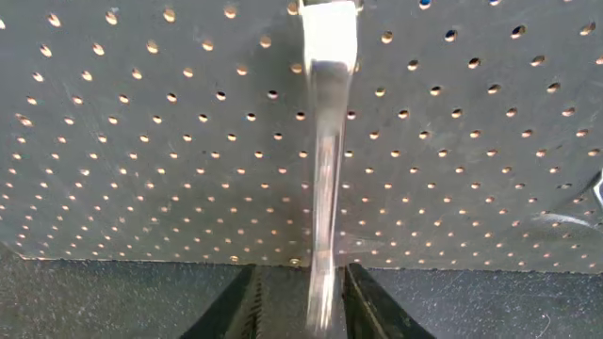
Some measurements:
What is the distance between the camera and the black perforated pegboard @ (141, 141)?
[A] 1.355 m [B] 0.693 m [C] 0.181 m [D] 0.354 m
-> C
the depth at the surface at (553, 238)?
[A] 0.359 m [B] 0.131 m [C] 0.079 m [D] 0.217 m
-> D
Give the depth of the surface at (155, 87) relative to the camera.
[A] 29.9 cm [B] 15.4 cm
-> B
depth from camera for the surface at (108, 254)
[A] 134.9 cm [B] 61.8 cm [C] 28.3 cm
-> C
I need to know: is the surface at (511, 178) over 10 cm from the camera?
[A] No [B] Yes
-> B
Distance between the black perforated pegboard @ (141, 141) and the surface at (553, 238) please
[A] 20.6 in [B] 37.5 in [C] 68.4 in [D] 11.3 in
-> D
